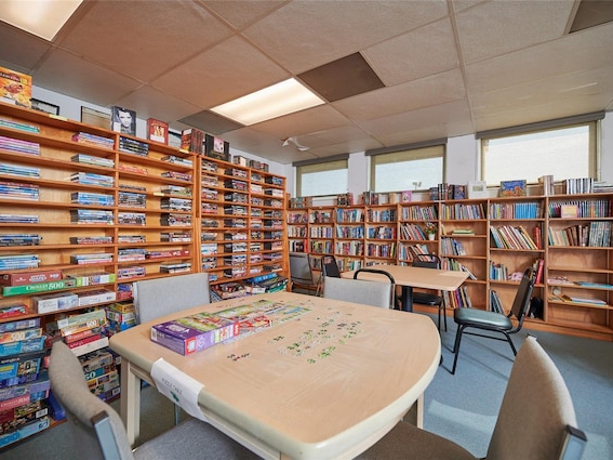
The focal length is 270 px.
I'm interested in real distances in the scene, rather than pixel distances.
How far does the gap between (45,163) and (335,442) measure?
268cm

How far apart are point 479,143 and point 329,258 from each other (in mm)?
3113

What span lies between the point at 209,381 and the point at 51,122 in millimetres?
2374

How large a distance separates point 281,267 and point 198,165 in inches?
78.3

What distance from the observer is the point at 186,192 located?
2.92 metres

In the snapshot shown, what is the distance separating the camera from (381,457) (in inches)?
34.9

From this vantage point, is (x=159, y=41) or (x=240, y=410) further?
(x=159, y=41)

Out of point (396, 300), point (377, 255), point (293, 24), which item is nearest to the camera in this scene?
point (293, 24)

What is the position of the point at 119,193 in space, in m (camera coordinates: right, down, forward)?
(-1.62, -0.32, 2.38)

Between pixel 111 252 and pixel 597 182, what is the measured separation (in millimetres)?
5232

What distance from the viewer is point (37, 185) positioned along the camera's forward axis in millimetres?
2098

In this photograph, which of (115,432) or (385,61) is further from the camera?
(385,61)

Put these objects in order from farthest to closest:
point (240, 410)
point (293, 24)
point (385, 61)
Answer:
point (385, 61) > point (293, 24) > point (240, 410)

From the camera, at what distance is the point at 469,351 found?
2.76 m

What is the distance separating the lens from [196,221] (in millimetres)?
3005

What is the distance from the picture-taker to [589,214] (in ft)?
10.2

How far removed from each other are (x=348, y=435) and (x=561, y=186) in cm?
433

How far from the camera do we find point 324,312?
1.49m

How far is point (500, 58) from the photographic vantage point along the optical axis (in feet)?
7.18

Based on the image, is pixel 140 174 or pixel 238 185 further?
pixel 238 185

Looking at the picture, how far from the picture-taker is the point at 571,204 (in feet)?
10.6

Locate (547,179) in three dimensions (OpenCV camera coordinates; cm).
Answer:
(302, -64, 328)

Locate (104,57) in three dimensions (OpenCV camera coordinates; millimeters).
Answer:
(-1663, -1420, 2269)
